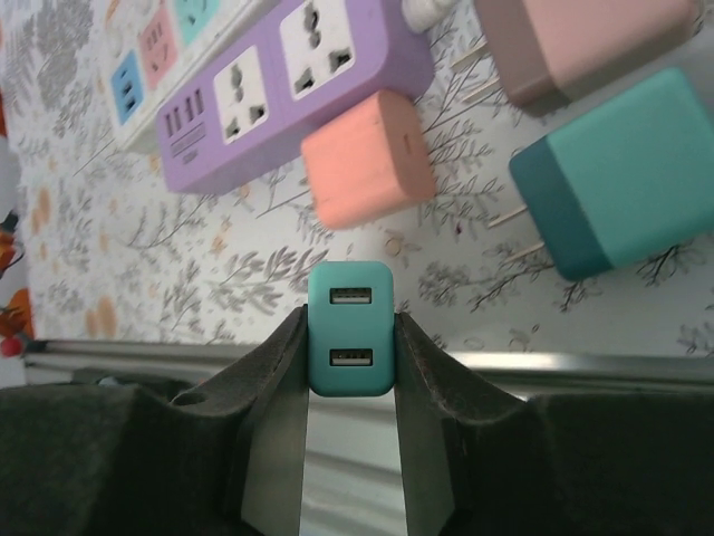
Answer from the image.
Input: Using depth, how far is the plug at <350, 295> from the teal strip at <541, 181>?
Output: The distance separating the plug at <350, 295> and the teal strip at <541, 181> is roughly 62 mm.
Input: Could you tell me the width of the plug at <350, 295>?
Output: Measured across, the plug at <350, 295> comes to 25 mm.
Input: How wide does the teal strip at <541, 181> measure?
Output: Side to side, the width of the teal strip at <541, 181> is about 12 mm.
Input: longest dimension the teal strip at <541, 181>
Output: At its longest, the teal strip at <541, 181> measures roughly 39 mm.
